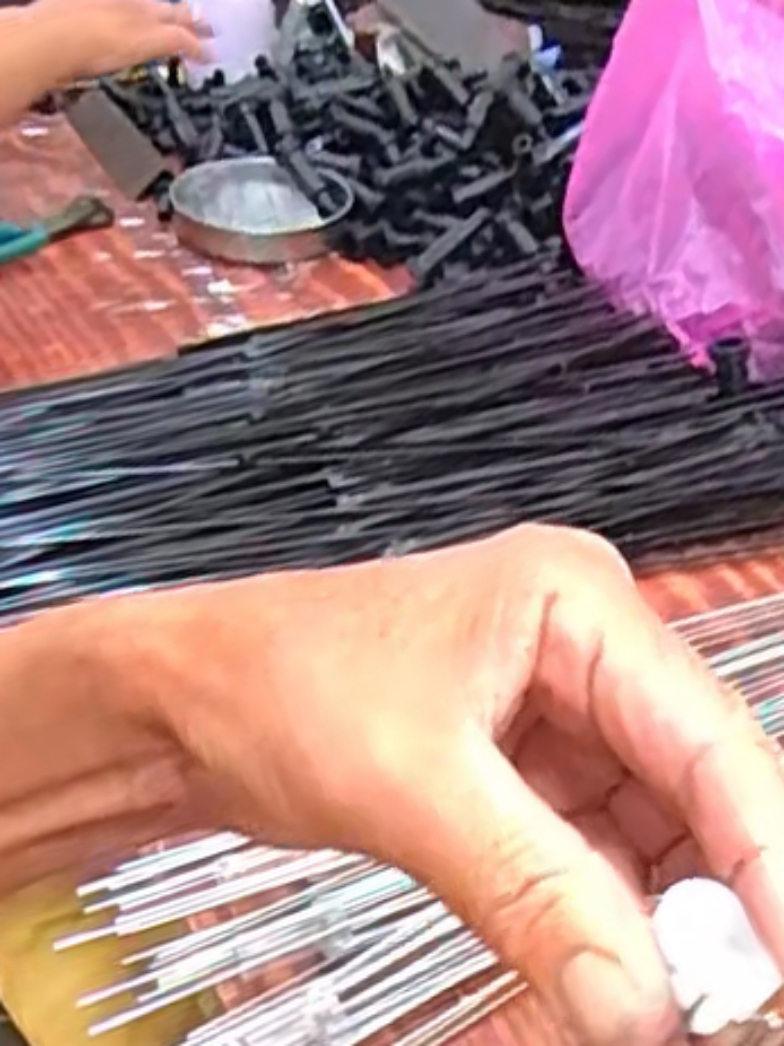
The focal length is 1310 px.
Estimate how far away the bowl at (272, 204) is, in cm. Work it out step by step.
Opposite edges: (169, 188), (348, 215)
True size ~ 13.4 cm
Size in pixels = sqrt((348 - 169)**2 + (215 - 188)**2) = 181 px
Distance from the camera = focal length * true size / size in pixels = 1310 * 13.4 / 181 = 97.0 cm
